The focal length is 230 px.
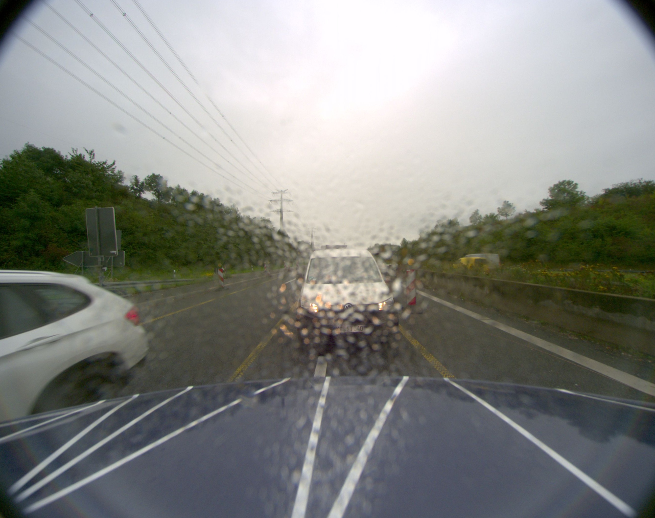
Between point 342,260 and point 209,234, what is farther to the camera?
point 209,234

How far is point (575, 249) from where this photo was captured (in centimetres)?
3848

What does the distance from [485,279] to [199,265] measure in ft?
111

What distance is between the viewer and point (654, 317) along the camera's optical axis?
129 inches

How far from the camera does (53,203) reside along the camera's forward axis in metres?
25.2

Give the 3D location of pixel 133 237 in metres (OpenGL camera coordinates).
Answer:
(-21.82, 2.73, -25.67)

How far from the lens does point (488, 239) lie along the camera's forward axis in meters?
51.8

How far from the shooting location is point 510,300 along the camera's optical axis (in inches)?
239

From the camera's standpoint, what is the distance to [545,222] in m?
49.1

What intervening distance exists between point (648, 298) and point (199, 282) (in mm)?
20550

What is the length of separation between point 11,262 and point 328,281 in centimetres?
3014

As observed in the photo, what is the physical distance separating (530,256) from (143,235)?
6215 cm

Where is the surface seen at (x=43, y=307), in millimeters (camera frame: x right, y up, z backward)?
(-2409, -388, -1945)

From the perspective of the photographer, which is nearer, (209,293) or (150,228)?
(209,293)

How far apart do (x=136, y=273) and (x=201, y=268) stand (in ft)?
24.1

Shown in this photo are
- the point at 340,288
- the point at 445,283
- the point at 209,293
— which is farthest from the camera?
the point at 209,293

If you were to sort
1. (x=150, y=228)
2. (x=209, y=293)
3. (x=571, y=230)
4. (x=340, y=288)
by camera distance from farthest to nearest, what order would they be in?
(x=571, y=230)
(x=150, y=228)
(x=209, y=293)
(x=340, y=288)

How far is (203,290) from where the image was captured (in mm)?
13575

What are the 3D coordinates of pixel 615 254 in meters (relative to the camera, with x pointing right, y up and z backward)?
(44.47, 1.18, -35.72)

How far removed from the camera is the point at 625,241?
35920 mm

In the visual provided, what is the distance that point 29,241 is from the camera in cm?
2024

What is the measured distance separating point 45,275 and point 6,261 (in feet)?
8.01

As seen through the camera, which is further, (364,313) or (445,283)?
(445,283)
